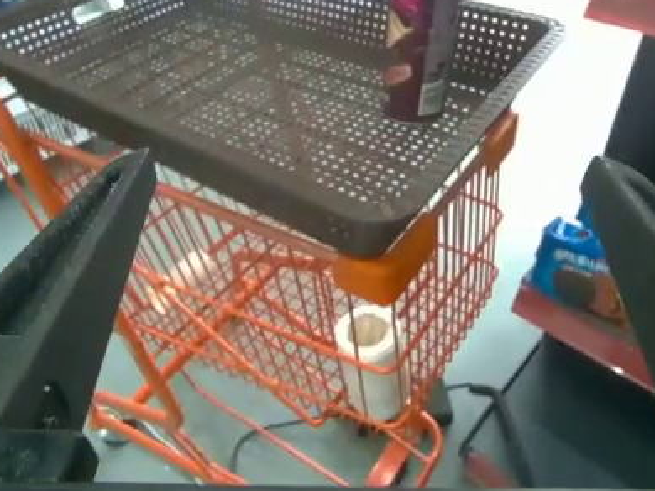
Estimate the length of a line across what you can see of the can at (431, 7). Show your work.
Actual size ≈ 5.8 cm
Edges: (388, 3), (456, 10)
Apparent size = √((456 - 388)² + (10 - 3)²) = 68 px
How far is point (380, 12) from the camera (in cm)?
61.9
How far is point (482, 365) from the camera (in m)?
1.18
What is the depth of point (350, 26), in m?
0.65
